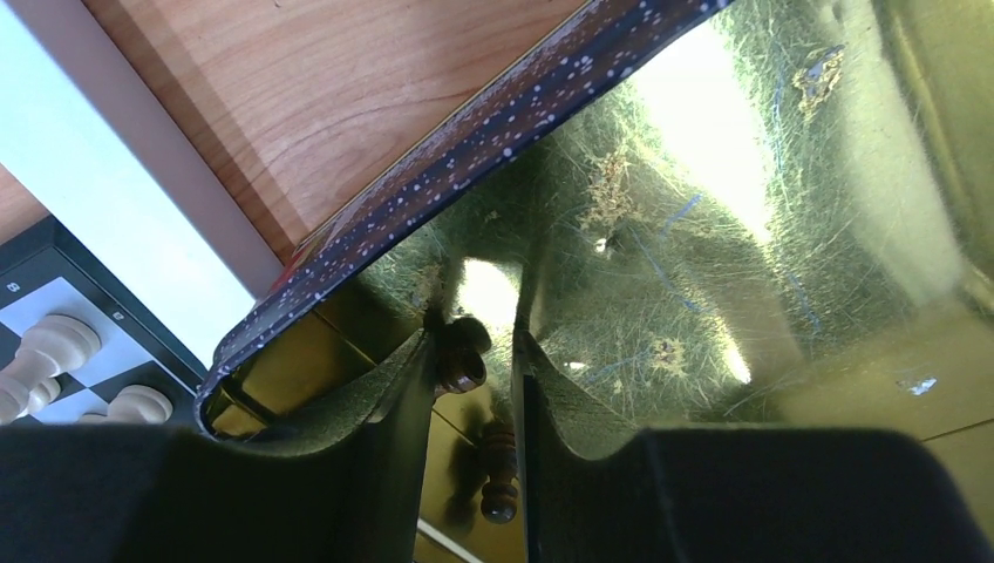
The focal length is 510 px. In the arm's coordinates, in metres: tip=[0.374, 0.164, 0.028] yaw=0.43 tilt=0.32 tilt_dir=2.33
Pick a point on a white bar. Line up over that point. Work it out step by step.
White bar: at (97, 151)
Spot straight below the gripper: (472, 344)
Gap right in the picture ≈ -0.079 m
Gap up in the picture ≈ 0.061 m
Picture right, in the arm's axes = (cos(yaw), sin(yaw)) = (cos(0.43), sin(0.43)) = (0.909, 0.417)
Picture up, in the arm's axes = (-sin(yaw), cos(yaw)) = (-0.417, 0.909)
Move = gap right * picture right + gap up * picture up = -0.079 * (0.909, 0.417) + 0.061 * (-0.417, 0.909) = (-0.097, 0.023) m
Target = tip + move = (0.374, 0.164) + (-0.097, 0.023) = (0.277, 0.187) m
Distance to move = sqrt((-0.097)^2 + 0.023^2) = 0.100 m
Lined up to begin with (within 0.02 m)? 0.100 >= 0.02, so no
